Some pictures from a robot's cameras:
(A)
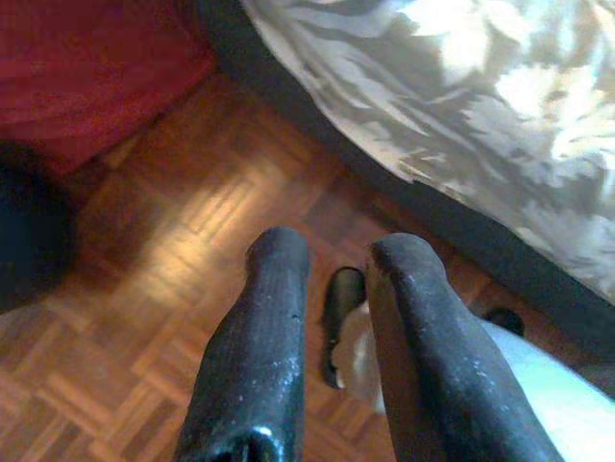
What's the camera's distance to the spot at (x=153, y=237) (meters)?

0.662 m

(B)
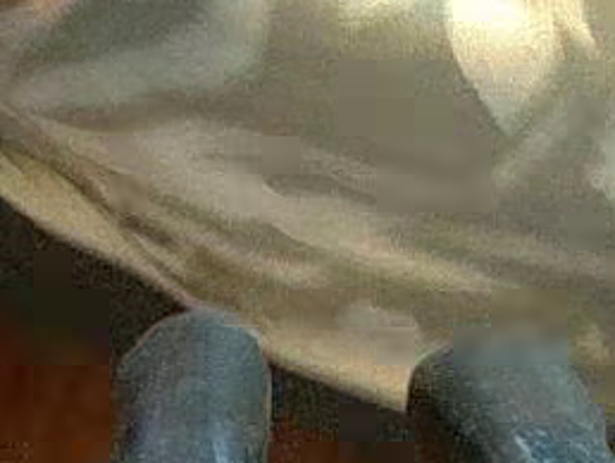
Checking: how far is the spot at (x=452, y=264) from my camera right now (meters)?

0.293 m

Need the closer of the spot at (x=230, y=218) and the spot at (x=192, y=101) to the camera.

the spot at (x=192, y=101)

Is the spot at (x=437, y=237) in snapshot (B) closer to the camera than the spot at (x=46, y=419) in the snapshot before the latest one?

yes

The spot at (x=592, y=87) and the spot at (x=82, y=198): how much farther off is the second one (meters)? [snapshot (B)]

0.115 m

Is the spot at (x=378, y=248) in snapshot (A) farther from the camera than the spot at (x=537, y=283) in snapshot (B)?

no

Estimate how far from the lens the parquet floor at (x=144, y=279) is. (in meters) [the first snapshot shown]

0.664 m

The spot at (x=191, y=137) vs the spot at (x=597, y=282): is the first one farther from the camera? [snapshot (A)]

yes

